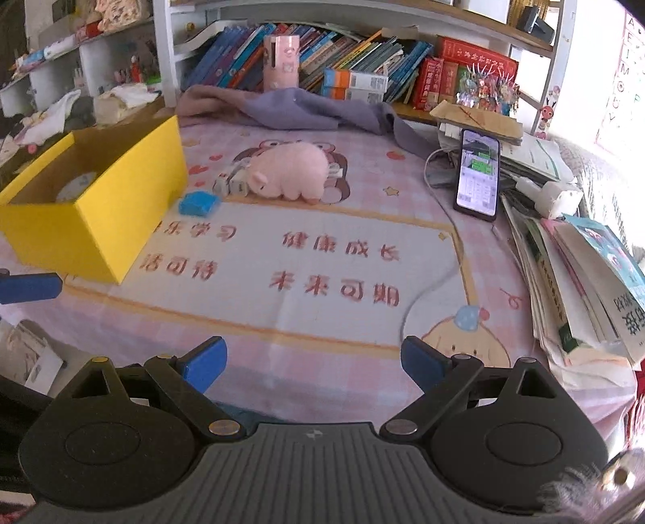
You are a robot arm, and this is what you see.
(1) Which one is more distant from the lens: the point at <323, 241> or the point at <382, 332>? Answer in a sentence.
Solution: Given the point at <323, 241> and the point at <382, 332>, the farther one from the lens is the point at <323, 241>.
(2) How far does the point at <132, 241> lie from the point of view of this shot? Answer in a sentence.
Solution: The distance from the camera to the point at <132, 241> is 30.8 cm.
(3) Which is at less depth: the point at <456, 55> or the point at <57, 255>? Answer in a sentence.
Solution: Comparing the point at <456, 55> with the point at <57, 255>, the nearer to the camera is the point at <57, 255>.
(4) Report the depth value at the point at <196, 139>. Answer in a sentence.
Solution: Measured from the camera, the point at <196, 139> is 55.1 cm away.
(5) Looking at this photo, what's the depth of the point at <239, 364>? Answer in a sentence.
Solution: Along the camera's viewing axis, the point at <239, 364> is 24.5 cm out.
